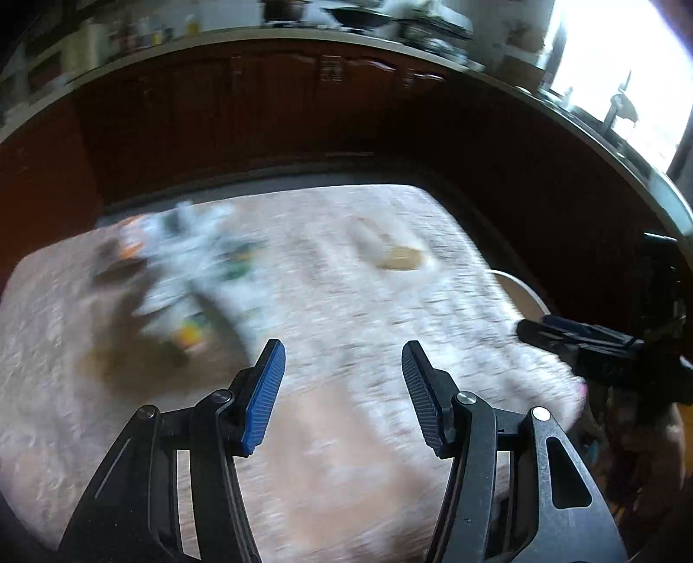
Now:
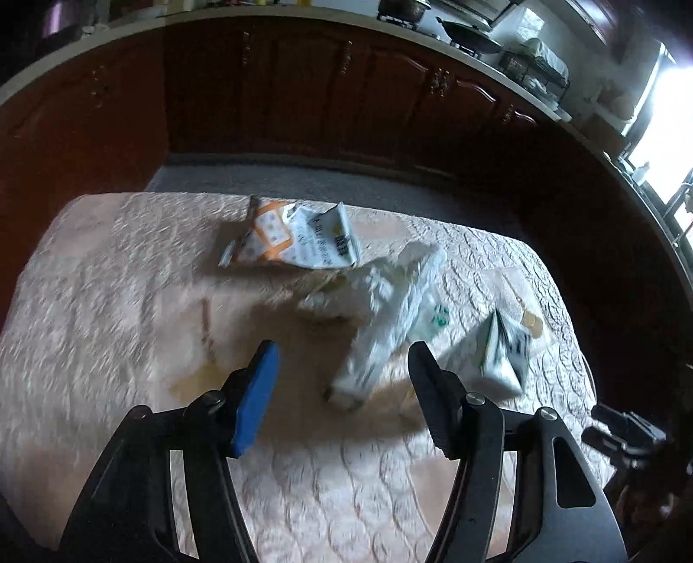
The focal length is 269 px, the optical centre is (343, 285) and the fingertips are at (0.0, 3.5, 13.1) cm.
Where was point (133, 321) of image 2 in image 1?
[58, 330]
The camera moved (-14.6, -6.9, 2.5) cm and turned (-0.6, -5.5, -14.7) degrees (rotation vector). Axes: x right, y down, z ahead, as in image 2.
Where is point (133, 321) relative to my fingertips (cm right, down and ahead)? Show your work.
In image 1: (58, 330)
Lens distortion: too large to triangulate
Depth ≈ 18.9 cm
Right of the camera ≈ -19.3 cm
Down from the camera ≈ 3.3 cm
Offset = (right, down, depth) - fingertips = (-19.3, 3.3, 18.9) - (0.0, 3.5, 13.1) = (-19.3, -0.2, 5.8) cm
If I closed now, would that point be between the fingertips? no
